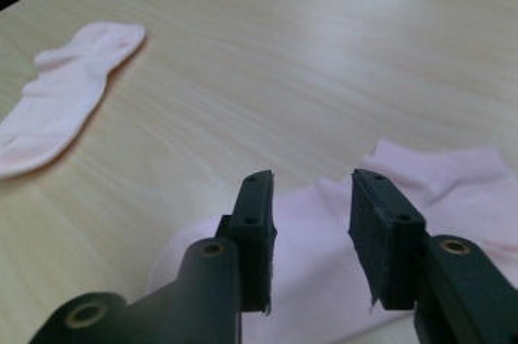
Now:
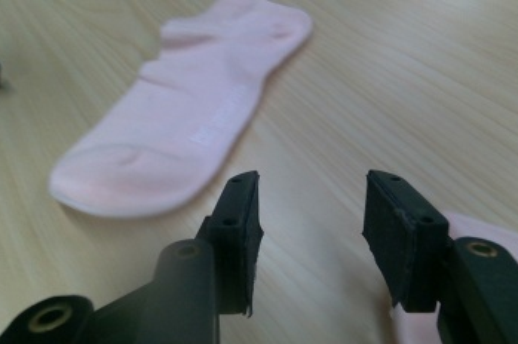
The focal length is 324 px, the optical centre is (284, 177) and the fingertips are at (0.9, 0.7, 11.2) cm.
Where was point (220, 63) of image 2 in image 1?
[80, 72]
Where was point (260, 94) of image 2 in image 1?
[105, 85]
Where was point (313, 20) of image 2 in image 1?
[147, 28]
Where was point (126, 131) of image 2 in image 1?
[13, 129]
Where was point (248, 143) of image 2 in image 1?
[98, 118]
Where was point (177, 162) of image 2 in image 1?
[47, 139]
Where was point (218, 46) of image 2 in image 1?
[80, 61]
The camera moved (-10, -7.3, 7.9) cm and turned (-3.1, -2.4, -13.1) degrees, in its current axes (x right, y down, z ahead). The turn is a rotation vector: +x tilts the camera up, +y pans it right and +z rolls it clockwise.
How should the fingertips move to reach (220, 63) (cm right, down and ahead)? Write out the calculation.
Match in image 1: (80, 72)
Lens distortion: small
Without the rotation = (80, 72) rotated by (3.1, 2.4, 13.1) degrees = (125, 13)
Shift in x = 125 − 220 = -95 px
Pixels from centre = 125 − 284 = -159 px
Depth = (focal length × move right − pixels from centre × move ahead) ÷ shift = (324 × (-10) − (-159) × 7.9) ÷ (-95) = (-3240 − (-1256.1)) ÷ (-95) = -1983.9 ÷ (-95) = 20.9 cm
Right of the camera = (x − centre x) × depth ÷ focal length = (220 − 284) × 20.9 ÷ 324 = -4.1 cm
Down from the camera = (y − centre y) × depth ÷ focal length = (63 − 177) × 20.9 ÷ 324 = -7.4 cm
Offset = (right, down, depth) − fingertips = (-4.1, -7.4, 20.9) − (0.9, 0.7, 11.2) = (-5.0, -8.1, 9.7) cm
Between the fingers? no
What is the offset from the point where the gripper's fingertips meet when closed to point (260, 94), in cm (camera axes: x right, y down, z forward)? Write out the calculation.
Match in image 1: (105, 85)
Lens distortion: small
Without the rotation = (105, 85) rotated by (3.1, 2.4, 13.1) degrees = (146, 31)
Shift in x = 146 − 260 = -114 px
Pixels from centre = 146 − 284 = -138 px
Depth = (focal length × move right − pixels from centre × move ahead) ÷ shift = (324 × (-10) − (-138) × 7.9) ÷ (-114) = (-3240 − (-1090.2)) ÷ (-114) = -2149.8 ÷ (-114) = 18.9 cm
Right of the camera = (x − centre x) × depth ÷ focal length = (260 − 284) × 18.9 ÷ 324 = -1.4 cm
Down from the camera = (y − centre y) × depth ÷ focal length = (94 − 177) × 18.9 ÷ 324 = -4.8 cm
Offset = (right, down, depth) − fingertips = (-1.4, -4.8, 18.9) − (0.9, 0.7, 11.2) = (-2.3, -5.5, 7.7) cm
Between the fingers? no
